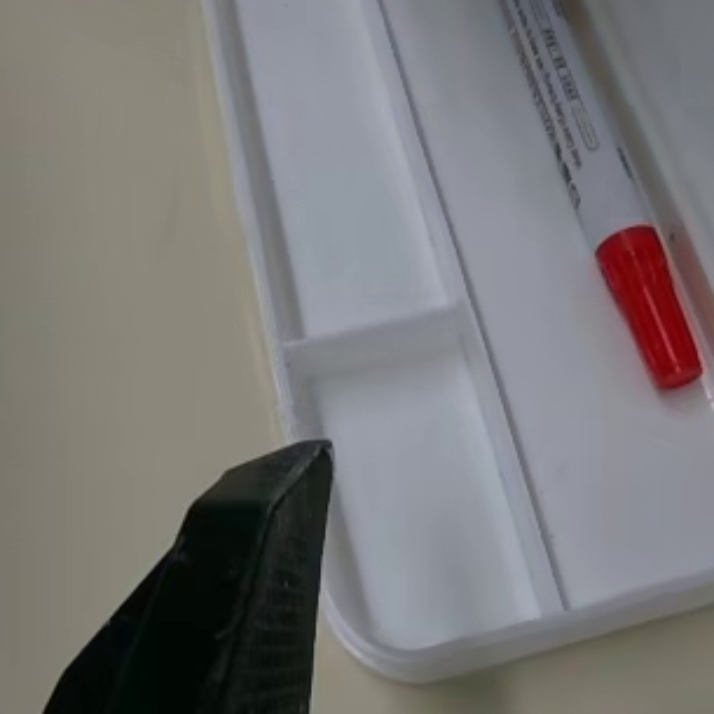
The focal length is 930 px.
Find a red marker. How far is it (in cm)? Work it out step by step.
Position in the image: (588, 150)
Endpoints: (557, 161), (613, 138)
Span in the image = sqrt((613 - 557)**2 + (161 - 138)**2) = 61 px
True span ~ 1.3 cm
Depth = focal length * true span / span in the image = 930 * 1.3 / 61 = 19.8 cm
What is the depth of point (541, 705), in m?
0.158
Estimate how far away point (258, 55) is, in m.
0.215
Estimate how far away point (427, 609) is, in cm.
16.4
